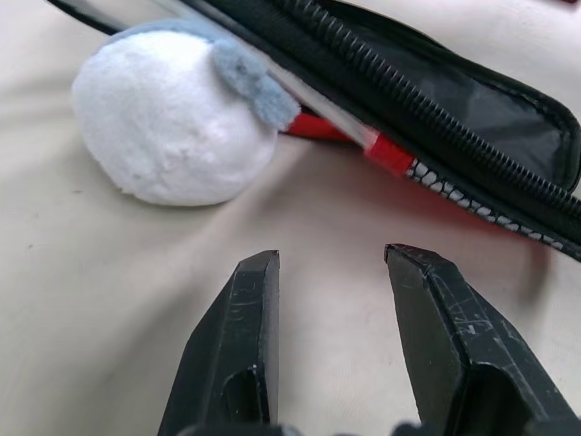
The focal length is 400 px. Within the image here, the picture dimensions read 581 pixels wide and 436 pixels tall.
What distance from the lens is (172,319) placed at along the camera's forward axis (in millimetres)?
136

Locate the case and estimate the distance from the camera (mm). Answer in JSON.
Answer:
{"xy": [425, 123], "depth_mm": 98}

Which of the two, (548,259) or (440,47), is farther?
(440,47)

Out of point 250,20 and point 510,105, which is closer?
point 250,20

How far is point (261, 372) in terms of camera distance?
5.9 cm

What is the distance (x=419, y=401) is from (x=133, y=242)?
0.119 m

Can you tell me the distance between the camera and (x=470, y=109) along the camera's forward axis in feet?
0.698

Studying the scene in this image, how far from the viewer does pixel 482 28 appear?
288 mm

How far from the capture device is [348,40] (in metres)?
0.089

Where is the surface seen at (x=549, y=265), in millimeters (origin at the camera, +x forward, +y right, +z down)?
(164, 110, 20)

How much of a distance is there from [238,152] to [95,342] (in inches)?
3.11

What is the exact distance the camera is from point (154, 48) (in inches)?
4.83

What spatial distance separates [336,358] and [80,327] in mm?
87

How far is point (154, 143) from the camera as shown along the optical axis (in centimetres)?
12.7

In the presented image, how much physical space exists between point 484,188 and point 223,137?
0.265 ft

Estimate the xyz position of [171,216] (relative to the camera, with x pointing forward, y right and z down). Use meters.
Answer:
(0.162, -0.049, -0.001)

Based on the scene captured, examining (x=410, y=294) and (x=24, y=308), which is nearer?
(x=410, y=294)

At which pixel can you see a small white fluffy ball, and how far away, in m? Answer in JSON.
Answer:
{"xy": [175, 119], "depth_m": 0.124}

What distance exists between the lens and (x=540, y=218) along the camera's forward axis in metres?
0.109
